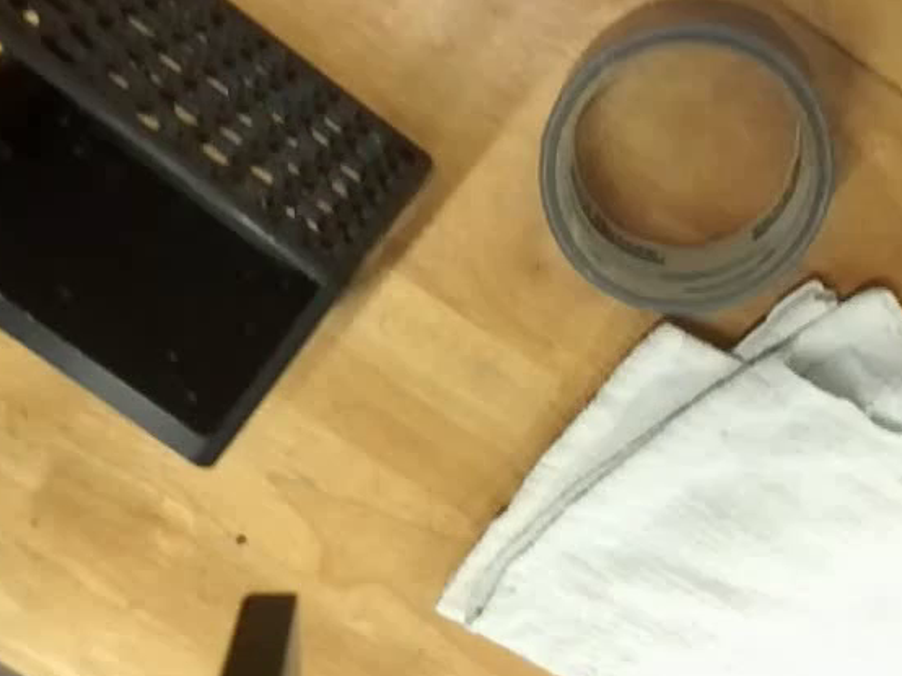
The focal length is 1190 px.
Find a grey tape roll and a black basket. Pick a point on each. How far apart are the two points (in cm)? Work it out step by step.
Grey tape roll: at (663, 276), depth ≈ 41.0 cm
Black basket: at (251, 175), depth ≈ 34.4 cm
Difference across the image ≈ 13.5 cm
Depth difference = 41.0 − 34.4 = 6.6 cm
Straight-line distance = √(difference across the image² + depth difference²) = √(13.5² + 6.6²) = 15.0 cm
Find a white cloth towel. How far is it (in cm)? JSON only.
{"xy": [801, 484], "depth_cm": 45.8}
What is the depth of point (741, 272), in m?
0.393
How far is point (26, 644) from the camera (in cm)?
60.8
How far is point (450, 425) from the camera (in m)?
0.492
